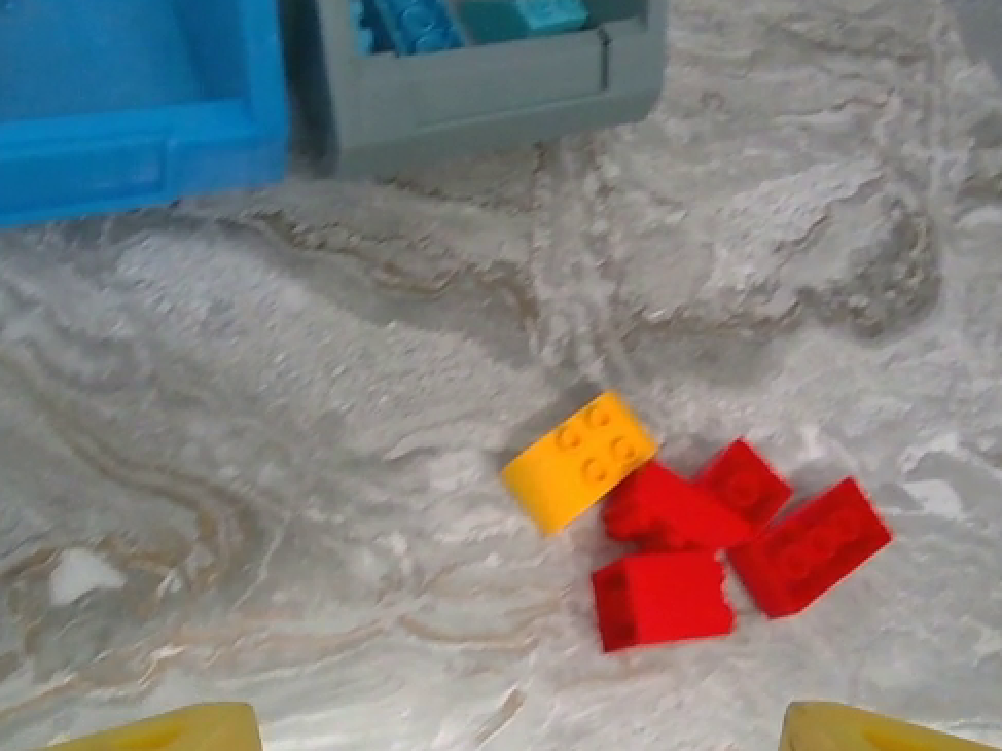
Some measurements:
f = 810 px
- How wide does the hand have to open to take the yellow-orange lego at (568,472)?
- 3.1cm.
- camera to the blue bin at (124,91) distance pls
- 32.3cm.
- How far is the yellow-orange lego at (568,472) located from the blue bin at (124,91)?
- 23.5cm.
- I'd like the real length of the yellow-orange lego at (568,472), please.
- 5.6cm.
